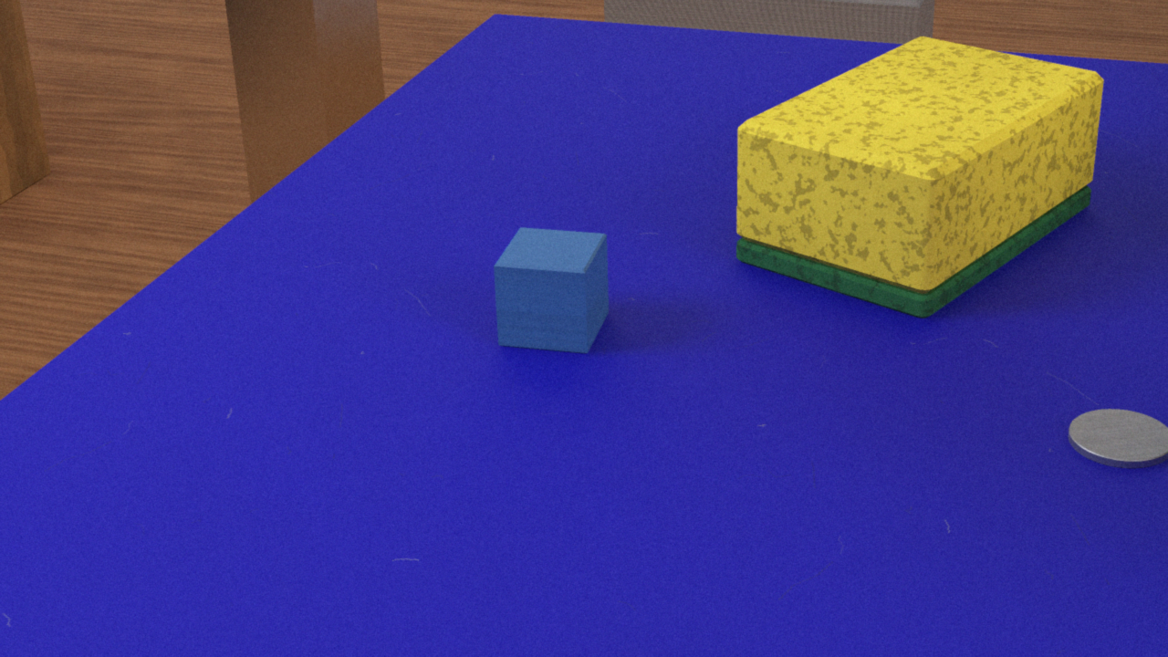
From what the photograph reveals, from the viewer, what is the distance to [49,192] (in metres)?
2.183

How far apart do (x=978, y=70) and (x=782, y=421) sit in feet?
0.444

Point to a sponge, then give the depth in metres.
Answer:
(916,172), 0.395 metres

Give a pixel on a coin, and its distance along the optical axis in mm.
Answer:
(1120, 438), 355 mm

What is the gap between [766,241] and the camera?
1.416ft

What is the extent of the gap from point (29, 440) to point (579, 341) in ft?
0.404

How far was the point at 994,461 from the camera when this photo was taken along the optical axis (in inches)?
13.88

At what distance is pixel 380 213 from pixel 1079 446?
0.207 m

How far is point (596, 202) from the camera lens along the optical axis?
1.571ft

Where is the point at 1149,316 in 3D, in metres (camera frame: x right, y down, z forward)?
(0.134, -0.003, 0.408)

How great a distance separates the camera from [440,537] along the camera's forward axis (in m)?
0.334

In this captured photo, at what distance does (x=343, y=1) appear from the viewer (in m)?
1.692

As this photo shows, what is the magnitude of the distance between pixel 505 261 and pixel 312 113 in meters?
1.332

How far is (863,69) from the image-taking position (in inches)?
17.95

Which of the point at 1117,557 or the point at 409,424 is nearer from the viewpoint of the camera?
the point at 1117,557

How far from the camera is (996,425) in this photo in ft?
1.198

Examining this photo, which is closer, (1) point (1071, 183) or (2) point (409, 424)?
(2) point (409, 424)

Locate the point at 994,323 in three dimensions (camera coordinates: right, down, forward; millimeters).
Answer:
(97, -1, 407)

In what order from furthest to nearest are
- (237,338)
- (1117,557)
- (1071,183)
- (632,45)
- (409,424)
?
1. (632,45)
2. (1071,183)
3. (237,338)
4. (409,424)
5. (1117,557)
